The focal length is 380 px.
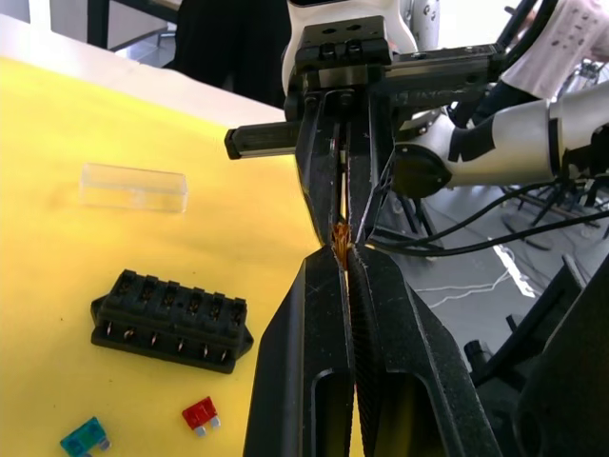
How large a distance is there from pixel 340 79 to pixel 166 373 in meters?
0.20

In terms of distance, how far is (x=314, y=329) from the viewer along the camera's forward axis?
6.3 centimetres

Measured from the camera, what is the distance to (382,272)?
77 millimetres

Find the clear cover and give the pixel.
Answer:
(134, 187)

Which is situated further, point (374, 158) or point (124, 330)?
point (124, 330)

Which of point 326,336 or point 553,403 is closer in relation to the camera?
point 326,336

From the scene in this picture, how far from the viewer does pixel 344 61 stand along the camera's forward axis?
138 millimetres

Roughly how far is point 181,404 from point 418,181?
258mm

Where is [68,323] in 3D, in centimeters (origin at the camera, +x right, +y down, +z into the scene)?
(-15.0, 6.3, 24.1)

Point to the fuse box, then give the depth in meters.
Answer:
(172, 319), 0.233 meters

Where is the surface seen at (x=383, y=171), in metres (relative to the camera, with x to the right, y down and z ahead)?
(0.025, -0.017, 0.118)

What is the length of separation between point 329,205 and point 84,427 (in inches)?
6.84

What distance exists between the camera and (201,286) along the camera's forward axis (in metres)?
0.30

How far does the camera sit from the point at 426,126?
1.059 feet

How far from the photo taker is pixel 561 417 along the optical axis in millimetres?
258

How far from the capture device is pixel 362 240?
108 millimetres

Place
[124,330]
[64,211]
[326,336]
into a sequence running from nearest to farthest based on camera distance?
[326,336] < [124,330] < [64,211]

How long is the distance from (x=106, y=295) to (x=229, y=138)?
0.14m

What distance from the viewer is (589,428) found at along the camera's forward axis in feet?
0.78
